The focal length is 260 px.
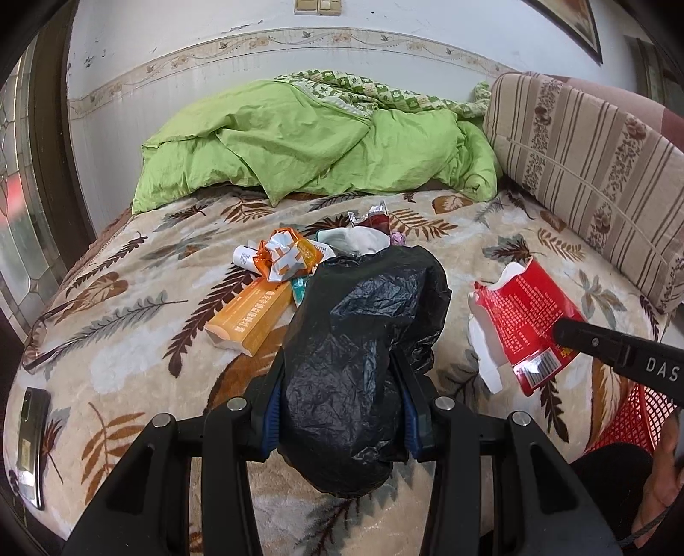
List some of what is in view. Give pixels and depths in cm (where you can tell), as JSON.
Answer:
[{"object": "striped cushion", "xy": [589, 170]}, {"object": "green quilt", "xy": [321, 145], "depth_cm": 57.0}, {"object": "crumpled orange-white wrapper", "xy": [286, 256], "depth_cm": 26.9}, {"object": "crumpled black plastic bag", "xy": [364, 342], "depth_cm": 9.1}, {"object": "phone", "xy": [30, 445]}, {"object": "orange box", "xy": [252, 321], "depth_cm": 24.4}]

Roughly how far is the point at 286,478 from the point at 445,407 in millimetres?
140

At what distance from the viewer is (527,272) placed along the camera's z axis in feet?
0.529

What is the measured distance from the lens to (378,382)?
8.4cm

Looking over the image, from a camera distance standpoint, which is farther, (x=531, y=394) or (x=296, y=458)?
(x=531, y=394)

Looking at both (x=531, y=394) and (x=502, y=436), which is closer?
(x=502, y=436)

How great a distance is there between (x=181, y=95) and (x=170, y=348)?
934 mm

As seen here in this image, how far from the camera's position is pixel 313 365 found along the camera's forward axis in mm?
89

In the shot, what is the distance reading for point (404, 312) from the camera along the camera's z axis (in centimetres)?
10.5

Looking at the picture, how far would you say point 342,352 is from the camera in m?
0.090

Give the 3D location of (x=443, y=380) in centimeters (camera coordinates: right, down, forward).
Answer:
(9.1, 8.4, 21.1)

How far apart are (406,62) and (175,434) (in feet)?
3.870

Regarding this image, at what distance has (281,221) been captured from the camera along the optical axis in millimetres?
491

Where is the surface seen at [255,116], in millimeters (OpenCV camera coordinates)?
(-204, -402, 508)

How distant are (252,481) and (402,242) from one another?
1.188ft

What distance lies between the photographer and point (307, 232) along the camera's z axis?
44.5 cm

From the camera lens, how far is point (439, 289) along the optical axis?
0.409 ft

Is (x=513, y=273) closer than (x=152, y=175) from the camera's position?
Yes
